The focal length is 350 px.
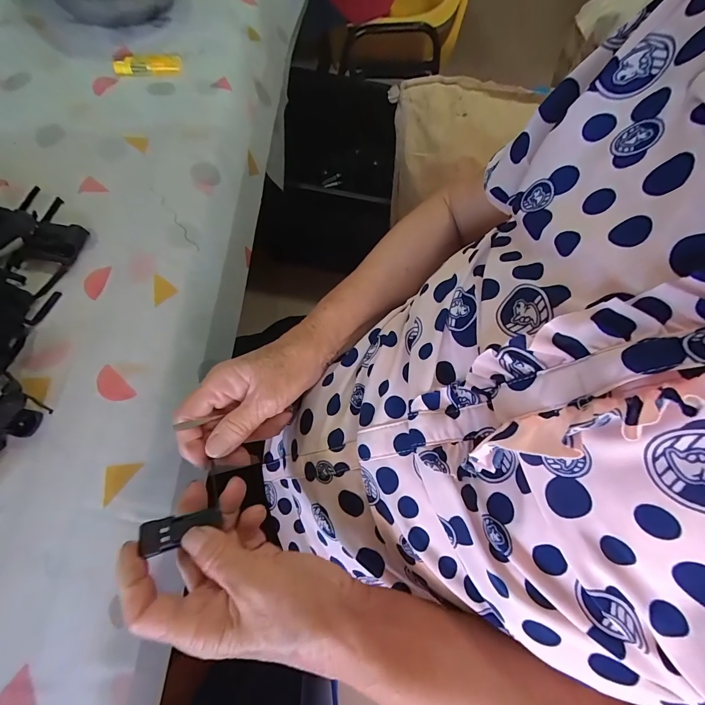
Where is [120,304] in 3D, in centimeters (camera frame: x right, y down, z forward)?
(-22.3, -4.6, 33.3)

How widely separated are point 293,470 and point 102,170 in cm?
38.0

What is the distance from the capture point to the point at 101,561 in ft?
0.818

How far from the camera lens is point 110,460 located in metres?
0.276

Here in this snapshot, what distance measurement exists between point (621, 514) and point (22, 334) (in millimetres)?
445

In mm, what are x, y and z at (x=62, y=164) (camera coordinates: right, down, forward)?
(-314, -203, 375)

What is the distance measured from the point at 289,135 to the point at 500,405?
98.2 centimetres

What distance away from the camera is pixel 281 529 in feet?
1.109

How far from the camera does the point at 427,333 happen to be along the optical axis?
237mm

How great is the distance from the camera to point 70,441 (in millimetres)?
276

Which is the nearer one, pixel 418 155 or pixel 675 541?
pixel 675 541

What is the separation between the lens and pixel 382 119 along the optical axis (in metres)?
0.974

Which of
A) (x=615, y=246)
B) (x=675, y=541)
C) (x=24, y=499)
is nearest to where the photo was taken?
(x=675, y=541)

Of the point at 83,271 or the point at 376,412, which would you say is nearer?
the point at 376,412

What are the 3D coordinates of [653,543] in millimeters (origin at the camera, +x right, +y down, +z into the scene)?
(122, 78, 141)

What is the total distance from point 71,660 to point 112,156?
45.1 cm

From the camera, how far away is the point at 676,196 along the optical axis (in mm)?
146

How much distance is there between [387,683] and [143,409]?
25.8cm

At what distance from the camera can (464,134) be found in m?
0.550

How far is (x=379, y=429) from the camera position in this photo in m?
0.240

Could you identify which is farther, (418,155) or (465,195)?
(418,155)

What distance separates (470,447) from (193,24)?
0.679 metres

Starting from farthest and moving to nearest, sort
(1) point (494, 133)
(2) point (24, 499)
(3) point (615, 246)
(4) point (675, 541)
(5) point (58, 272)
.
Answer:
(1) point (494, 133), (5) point (58, 272), (2) point (24, 499), (3) point (615, 246), (4) point (675, 541)
